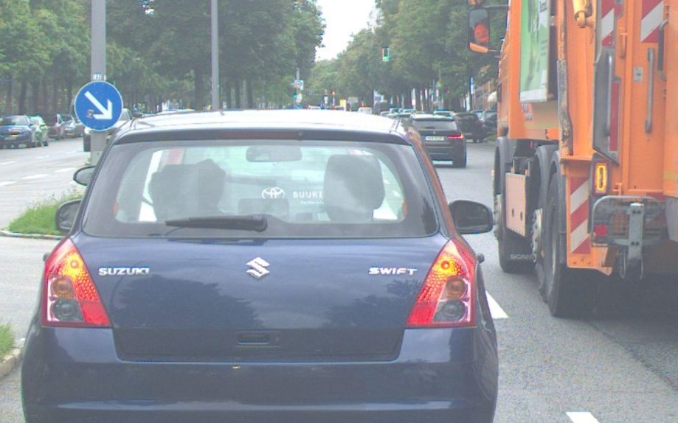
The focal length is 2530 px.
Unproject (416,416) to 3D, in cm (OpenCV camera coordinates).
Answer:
(26, 69, 860)

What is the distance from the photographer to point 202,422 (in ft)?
28.2

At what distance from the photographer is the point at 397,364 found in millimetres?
8682

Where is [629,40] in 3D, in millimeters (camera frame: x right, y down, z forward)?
(1766, -1029, 15305)

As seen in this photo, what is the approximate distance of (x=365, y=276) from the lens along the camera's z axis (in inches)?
341

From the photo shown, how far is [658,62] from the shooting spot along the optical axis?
1569 cm

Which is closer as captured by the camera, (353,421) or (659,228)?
(353,421)

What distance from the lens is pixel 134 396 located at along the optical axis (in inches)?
341

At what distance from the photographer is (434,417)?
863 centimetres

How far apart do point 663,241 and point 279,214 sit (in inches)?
272

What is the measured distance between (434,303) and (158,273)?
95 cm

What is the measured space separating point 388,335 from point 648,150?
7.37m

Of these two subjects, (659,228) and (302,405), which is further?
(659,228)

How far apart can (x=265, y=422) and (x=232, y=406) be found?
0.13 metres

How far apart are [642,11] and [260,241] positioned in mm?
7377

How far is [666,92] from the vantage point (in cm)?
1568

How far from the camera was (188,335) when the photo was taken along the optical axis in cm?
864

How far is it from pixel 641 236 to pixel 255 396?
24.6 ft

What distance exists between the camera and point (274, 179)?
8.61m

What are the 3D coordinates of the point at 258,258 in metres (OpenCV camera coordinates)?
(-0.27, 0.16, 8.67)
